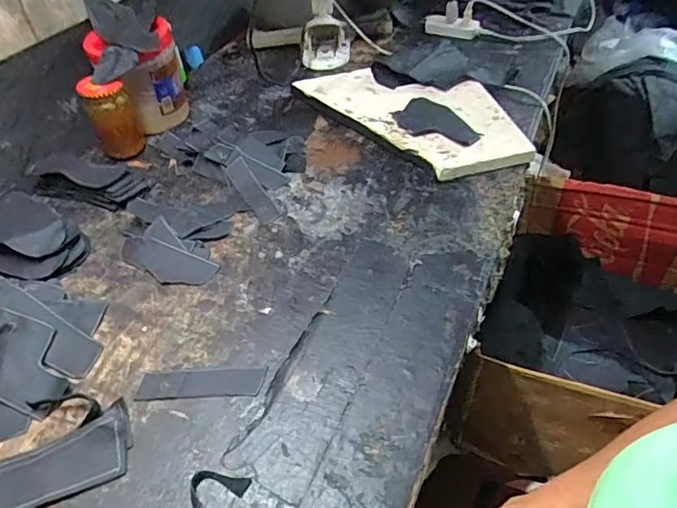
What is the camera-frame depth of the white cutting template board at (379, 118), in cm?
77.9
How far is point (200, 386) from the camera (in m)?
0.486
